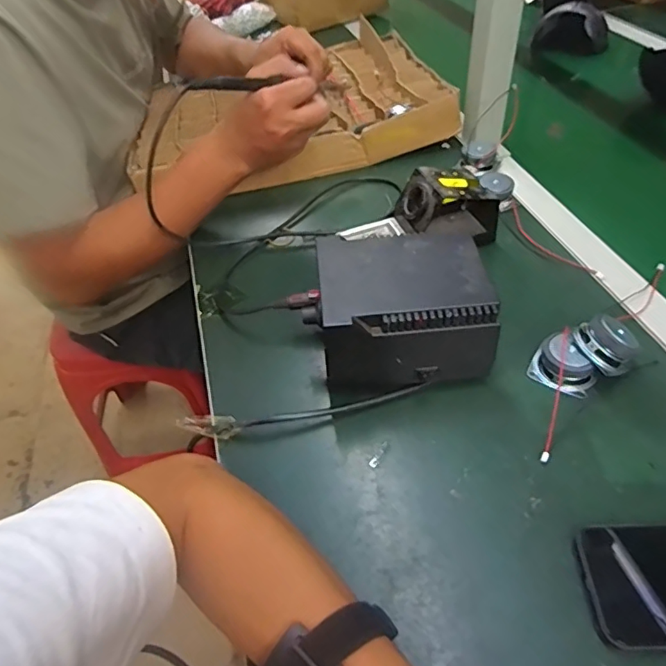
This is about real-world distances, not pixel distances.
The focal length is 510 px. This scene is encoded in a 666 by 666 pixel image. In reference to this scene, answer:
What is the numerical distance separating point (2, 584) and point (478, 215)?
518mm

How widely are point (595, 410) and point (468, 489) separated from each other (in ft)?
0.425

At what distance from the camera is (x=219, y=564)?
0.977 ft

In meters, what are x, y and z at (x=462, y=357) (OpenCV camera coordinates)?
(0.108, 0.021, 0.424)

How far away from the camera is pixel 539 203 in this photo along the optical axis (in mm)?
601

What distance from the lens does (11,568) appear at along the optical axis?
216 millimetres

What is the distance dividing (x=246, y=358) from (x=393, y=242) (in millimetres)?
176

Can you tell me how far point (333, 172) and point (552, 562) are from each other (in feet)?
1.756

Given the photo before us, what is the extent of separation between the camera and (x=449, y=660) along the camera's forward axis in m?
0.310

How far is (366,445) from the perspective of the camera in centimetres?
41.5

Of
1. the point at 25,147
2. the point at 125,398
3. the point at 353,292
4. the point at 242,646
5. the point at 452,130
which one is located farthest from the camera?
the point at 125,398

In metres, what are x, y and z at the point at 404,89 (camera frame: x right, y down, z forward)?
(0.100, -0.342, 0.717)

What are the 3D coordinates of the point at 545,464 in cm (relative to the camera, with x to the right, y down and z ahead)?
(16.1, 10.0, 38.7)

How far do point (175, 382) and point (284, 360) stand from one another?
55.2cm

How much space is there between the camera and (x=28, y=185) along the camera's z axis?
59.7 cm

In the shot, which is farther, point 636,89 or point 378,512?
point 636,89

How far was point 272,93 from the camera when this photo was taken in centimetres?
51.5

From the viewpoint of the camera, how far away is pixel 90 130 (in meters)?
0.596

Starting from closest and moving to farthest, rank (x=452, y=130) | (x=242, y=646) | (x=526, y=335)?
(x=242, y=646) → (x=526, y=335) → (x=452, y=130)

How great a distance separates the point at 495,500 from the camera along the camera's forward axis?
0.374 metres

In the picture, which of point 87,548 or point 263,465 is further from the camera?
point 263,465

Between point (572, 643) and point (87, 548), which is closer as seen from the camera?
point (87, 548)

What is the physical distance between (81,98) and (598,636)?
0.674 m
